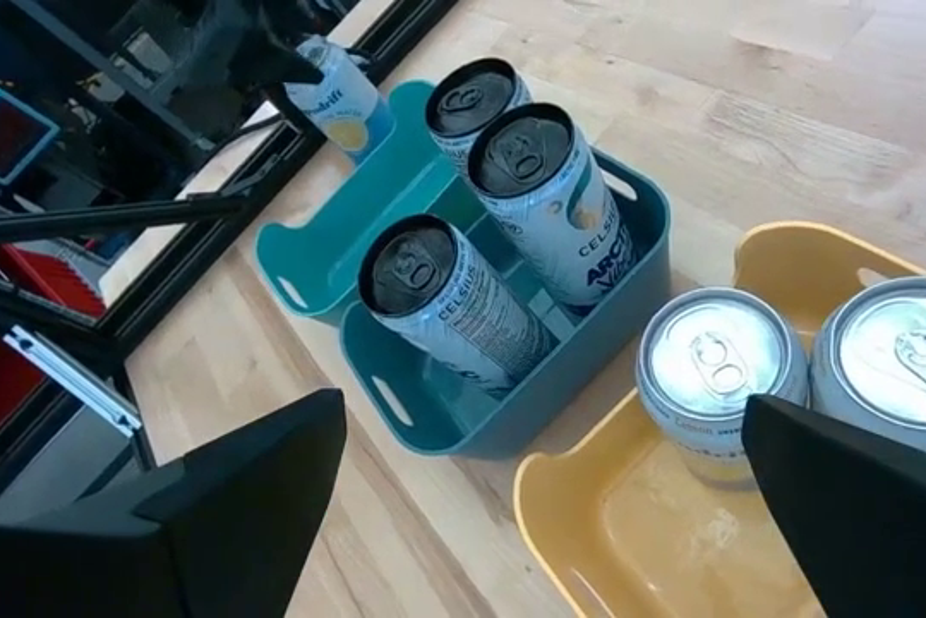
The blue bin at pixel (x=444, y=419) closer than 18 centimetres to the fingertips?
no

The teal tray at pixel (x=311, y=254) closer than 90 centimetres to the fingertips?
yes

The silver soda can at pixel (x=436, y=294) closer than 30 centimetres to the fingertips?
yes

The yellow tray at pixel (x=654, y=546) closer than 15 centimetres to the fingertips?
no

